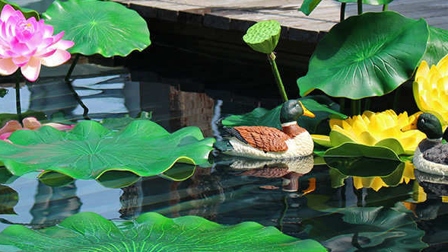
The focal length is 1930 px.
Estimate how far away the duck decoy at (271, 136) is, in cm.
544.5
